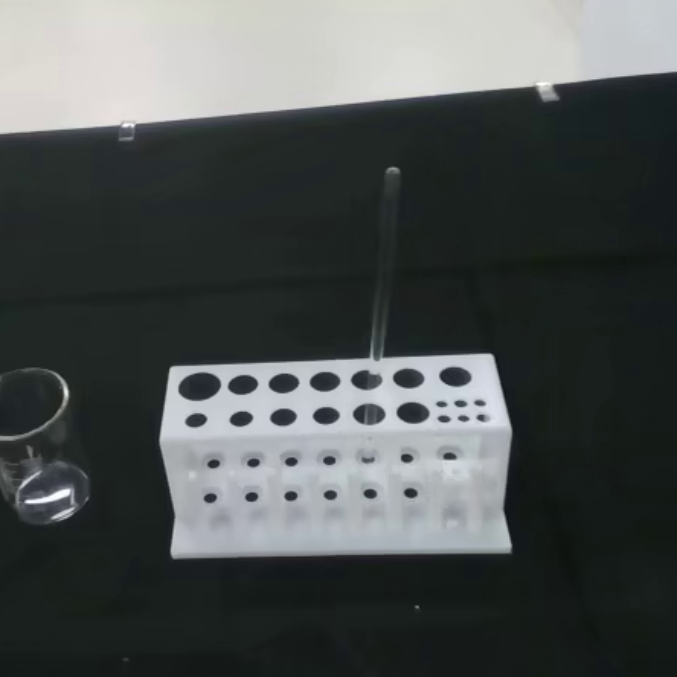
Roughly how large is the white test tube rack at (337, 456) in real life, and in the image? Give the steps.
Actual span ≈ 22.7 cm
Opposite edges: (164, 459), (508, 453)
Apparent span = sqrt((508 - 164)^2 + (459 - 453)^2) = 344 px
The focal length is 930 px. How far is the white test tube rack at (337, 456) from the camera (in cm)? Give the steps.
Depth = focal length * actual span / apparent span = 930 * 22.7 / 344 = 61.4 cm
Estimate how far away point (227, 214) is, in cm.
97.1
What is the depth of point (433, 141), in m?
1.05
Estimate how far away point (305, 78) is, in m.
2.67
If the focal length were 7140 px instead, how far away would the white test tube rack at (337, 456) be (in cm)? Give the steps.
Depth = focal length * actual span / apparent span = 7140 * 22.7 / 344 = 471.2 cm
